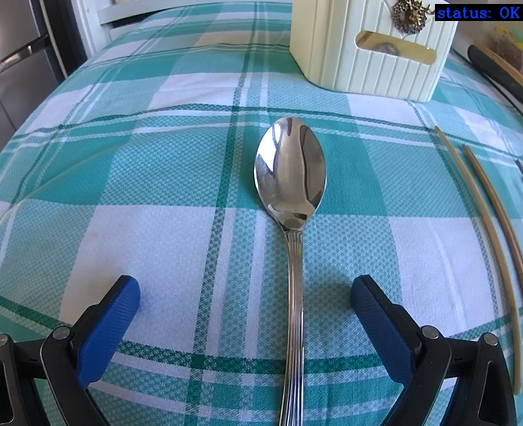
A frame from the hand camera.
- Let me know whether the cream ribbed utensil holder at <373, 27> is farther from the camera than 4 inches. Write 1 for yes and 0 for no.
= 1
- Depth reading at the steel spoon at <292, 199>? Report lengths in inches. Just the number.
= 5.1
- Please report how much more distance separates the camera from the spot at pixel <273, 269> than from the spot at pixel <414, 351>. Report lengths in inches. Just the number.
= 2.3
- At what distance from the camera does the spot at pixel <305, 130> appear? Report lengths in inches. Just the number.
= 5.5
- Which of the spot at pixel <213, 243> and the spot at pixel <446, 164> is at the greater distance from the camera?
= spot at pixel <446, 164>
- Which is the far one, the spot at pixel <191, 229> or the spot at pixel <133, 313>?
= spot at pixel <191, 229>
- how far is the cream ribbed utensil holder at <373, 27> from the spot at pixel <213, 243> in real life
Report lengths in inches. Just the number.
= 8.2
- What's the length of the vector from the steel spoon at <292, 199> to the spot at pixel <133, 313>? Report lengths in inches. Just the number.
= 3.8
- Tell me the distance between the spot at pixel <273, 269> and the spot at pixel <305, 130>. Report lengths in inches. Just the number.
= 3.1
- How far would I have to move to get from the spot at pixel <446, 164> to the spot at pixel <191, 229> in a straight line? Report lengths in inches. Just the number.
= 7.8
